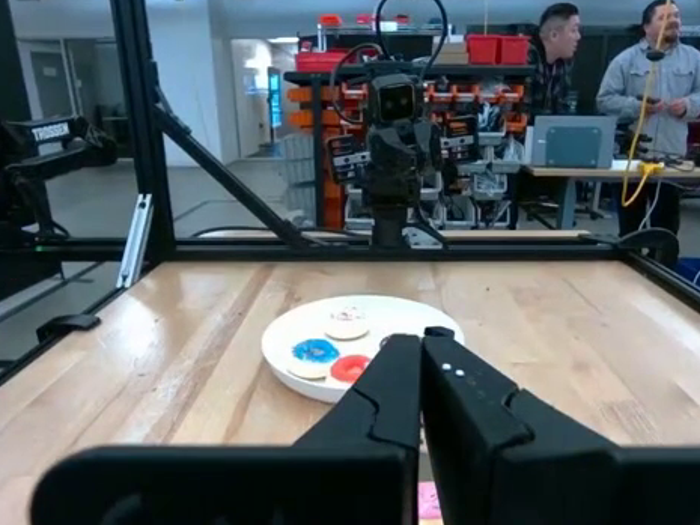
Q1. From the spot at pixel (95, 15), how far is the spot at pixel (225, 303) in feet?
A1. About 16.2 feet

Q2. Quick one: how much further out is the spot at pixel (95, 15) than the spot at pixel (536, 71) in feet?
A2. About 7.0 feet

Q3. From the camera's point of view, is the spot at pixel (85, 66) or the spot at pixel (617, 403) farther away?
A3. The spot at pixel (85, 66)

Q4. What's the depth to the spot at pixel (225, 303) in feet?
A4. About 2.0 feet

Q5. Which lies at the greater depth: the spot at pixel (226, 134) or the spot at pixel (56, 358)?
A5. The spot at pixel (226, 134)

